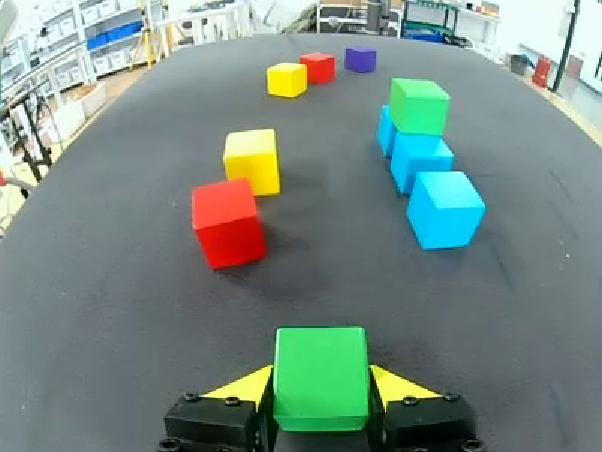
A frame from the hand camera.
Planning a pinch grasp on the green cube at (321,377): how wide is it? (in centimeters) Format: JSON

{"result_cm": 2.8}

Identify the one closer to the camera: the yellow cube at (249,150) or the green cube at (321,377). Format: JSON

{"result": "green cube"}

